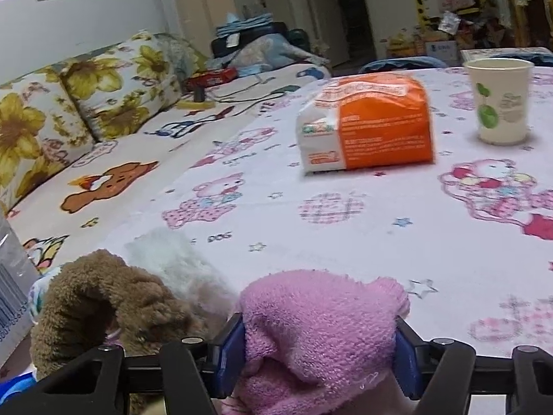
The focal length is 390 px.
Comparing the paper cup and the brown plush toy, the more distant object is the paper cup.
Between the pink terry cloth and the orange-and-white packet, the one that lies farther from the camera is the orange-and-white packet.
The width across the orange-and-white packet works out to 11.0 centimetres.
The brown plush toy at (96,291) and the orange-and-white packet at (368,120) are 24.0 centimetres apart.
